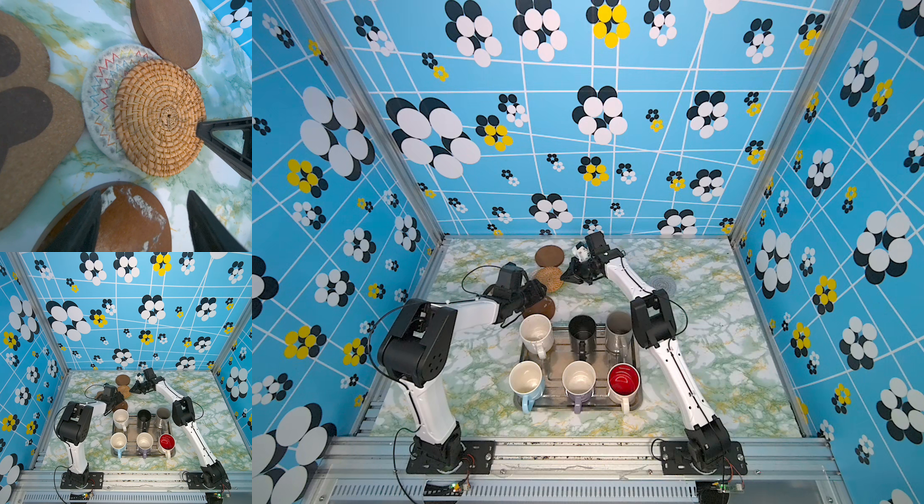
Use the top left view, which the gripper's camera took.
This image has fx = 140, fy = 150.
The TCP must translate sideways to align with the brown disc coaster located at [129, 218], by 1 cm left.
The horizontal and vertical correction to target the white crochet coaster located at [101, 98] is 3 cm left and 5 cm up.
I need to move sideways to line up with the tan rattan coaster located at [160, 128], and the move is 2 cm right.
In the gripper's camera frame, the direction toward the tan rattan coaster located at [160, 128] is up.
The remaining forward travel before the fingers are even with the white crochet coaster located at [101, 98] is 5 cm.
